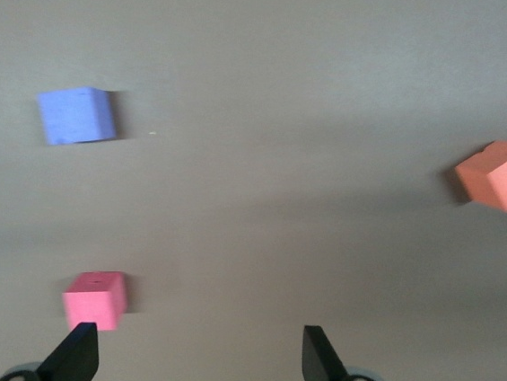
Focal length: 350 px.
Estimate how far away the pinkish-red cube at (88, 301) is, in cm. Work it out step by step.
Actual span ~ 9.0 cm
Endpoints: (63, 301), (126, 301)
Span in pixels = 126 - 63 = 63 px
Distance from the camera = focal length * actual span / span in pixels = 350 * 9.0 / 63 = 50.0 cm
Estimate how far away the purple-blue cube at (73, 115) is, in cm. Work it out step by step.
Actual span ~ 8.4 cm
Endpoints: (42, 120), (112, 111)
Span in pixels = sqrt((112 - 42)**2 + (120 - 111)**2) = 71 px
Distance from the camera = focal length * actual span / span in pixels = 350 * 8.4 / 71 = 41.4 cm
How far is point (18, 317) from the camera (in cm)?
53.3
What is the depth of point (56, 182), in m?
0.47
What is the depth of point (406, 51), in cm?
43.0
